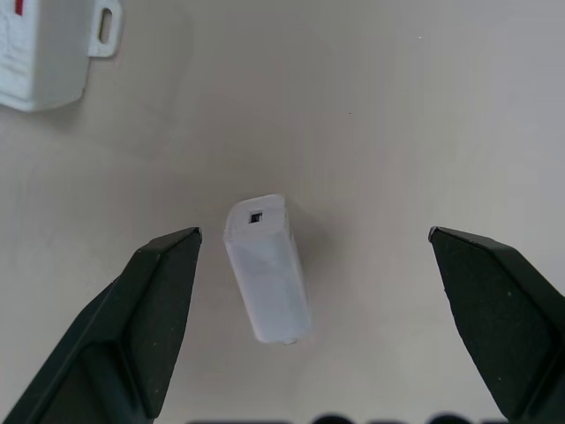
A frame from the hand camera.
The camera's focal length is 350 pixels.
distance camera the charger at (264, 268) Its depth is about 12.2 centimeters.
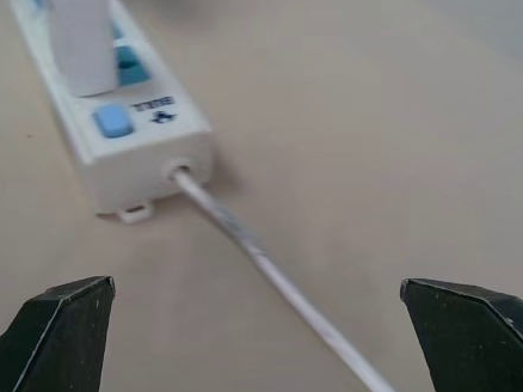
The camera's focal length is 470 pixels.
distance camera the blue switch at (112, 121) Its depth is about 19.6 centimeters.
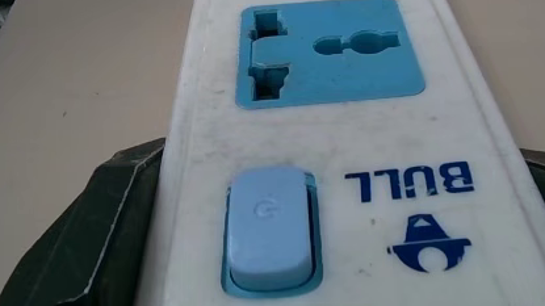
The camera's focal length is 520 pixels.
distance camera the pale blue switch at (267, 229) Its depth is about 6.4 centimeters.
